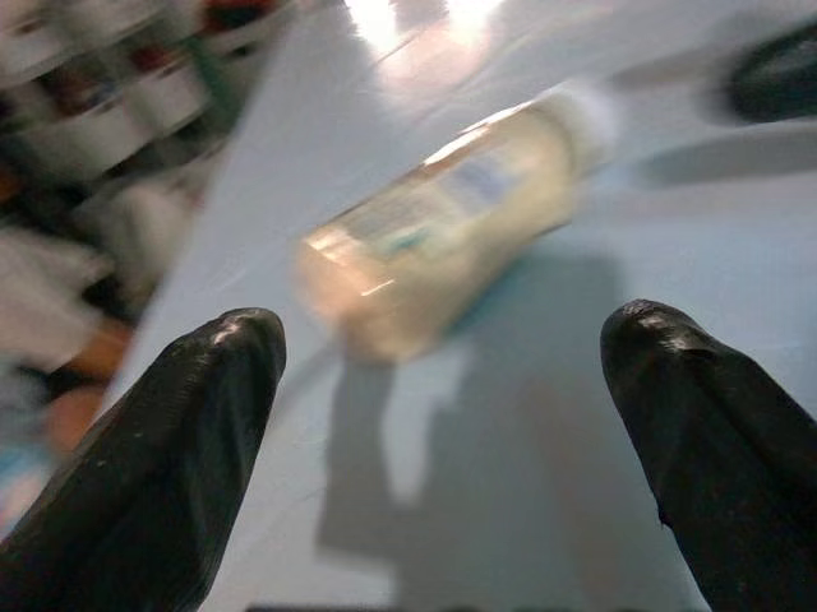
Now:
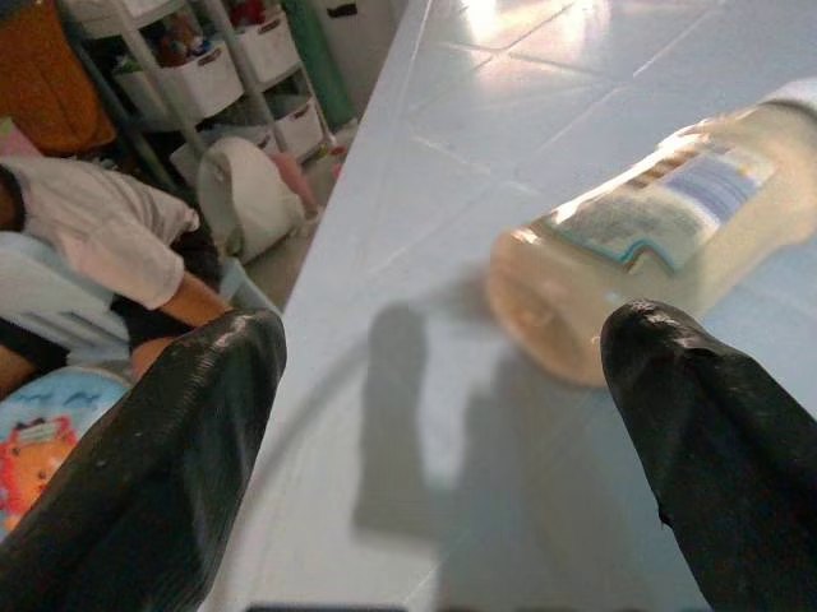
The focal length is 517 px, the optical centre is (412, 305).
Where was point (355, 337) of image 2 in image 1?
hidden
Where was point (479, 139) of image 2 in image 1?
[324, 164]
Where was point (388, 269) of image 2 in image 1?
[235, 287]
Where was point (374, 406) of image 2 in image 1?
hidden
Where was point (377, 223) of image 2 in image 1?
[229, 248]
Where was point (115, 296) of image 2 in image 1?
[21, 355]
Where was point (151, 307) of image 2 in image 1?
[60, 362]
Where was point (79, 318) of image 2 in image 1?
out of view
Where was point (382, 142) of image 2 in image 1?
[241, 174]
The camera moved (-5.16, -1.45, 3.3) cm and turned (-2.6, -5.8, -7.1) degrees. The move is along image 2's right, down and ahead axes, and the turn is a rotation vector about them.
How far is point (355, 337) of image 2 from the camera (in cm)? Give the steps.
Same point in image 1: hidden, so can't triangulate
Depth by eye ≈ 21.9 cm
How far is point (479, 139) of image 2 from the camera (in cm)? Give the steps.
Same point in image 1: (324, 164)
Lens distortion: small
Corrected for the turn = (324, 164) rotated by (2.6, 5.8, 7.1) degrees = (396, 133)
Parallax in x = 396 - 479 = -83 px
Pixels from centre = 396 - 412 = -16 px
Depth = (focal length · move right - pixels from centre · move ahead) / parallax = (517 · (-5.16) - (-16) · 3.3) / (-83) = (-2667.72 - (-52.8)) / (-83) = -2614.92 / (-83) = 31.5 cm
